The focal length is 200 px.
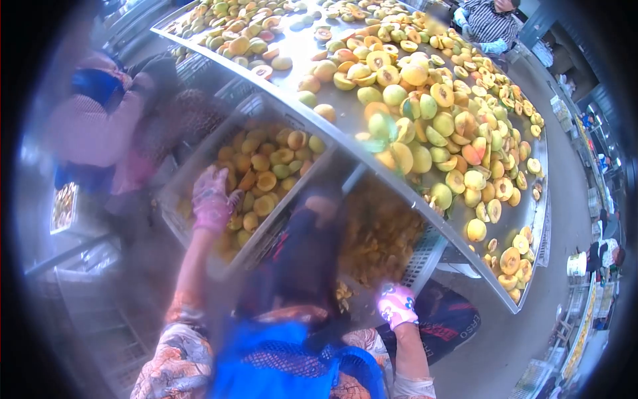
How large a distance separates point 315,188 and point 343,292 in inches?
16.64

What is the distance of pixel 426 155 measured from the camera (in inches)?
15.63

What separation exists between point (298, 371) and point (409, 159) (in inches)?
15.84

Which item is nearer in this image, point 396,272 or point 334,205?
point 334,205

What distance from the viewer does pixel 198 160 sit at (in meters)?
0.54

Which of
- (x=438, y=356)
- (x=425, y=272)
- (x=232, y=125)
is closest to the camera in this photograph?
(x=438, y=356)

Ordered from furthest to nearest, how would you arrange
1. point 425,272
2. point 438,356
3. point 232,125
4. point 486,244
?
point 232,125 → point 425,272 → point 486,244 → point 438,356

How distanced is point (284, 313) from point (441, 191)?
408mm

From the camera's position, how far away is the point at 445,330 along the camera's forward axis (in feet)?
0.99

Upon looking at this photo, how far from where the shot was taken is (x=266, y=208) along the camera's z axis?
1.927 feet

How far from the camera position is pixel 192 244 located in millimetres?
332

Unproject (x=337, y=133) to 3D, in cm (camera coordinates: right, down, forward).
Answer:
(1.7, -14.1, 38.3)

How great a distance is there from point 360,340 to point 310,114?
0.49 m

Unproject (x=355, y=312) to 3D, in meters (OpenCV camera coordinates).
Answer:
(0.106, 0.425, 0.721)

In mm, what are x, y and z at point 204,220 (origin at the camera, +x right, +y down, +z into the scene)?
(-248, 30, 353)

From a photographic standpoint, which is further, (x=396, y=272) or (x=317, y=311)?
(x=396, y=272)

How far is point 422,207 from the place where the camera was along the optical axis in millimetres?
354

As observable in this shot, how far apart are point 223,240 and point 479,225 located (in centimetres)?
68.2

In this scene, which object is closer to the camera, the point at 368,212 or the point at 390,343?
the point at 390,343

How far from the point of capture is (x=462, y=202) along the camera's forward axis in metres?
0.42

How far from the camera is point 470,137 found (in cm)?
40.0

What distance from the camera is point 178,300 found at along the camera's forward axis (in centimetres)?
26.2

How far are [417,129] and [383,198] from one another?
0.36 meters
